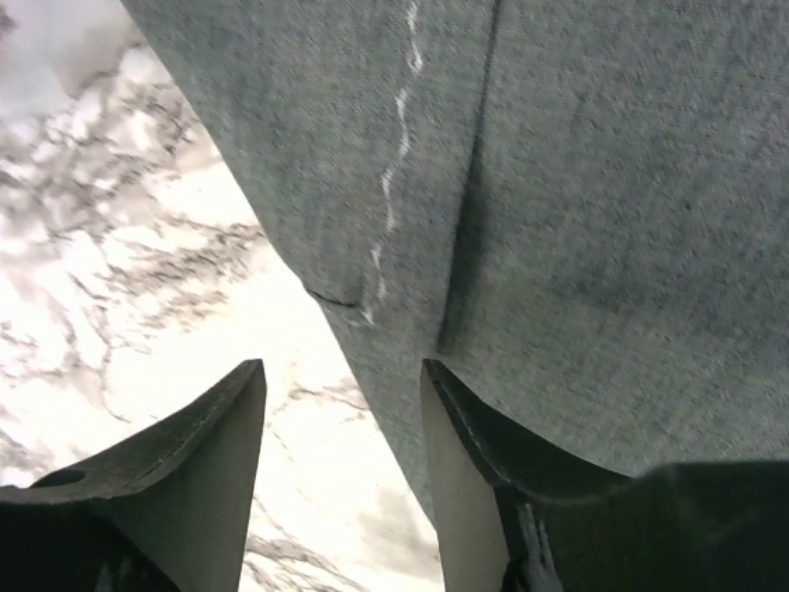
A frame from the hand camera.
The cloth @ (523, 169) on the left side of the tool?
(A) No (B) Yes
A
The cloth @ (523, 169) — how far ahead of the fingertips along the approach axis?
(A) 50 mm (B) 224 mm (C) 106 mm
A
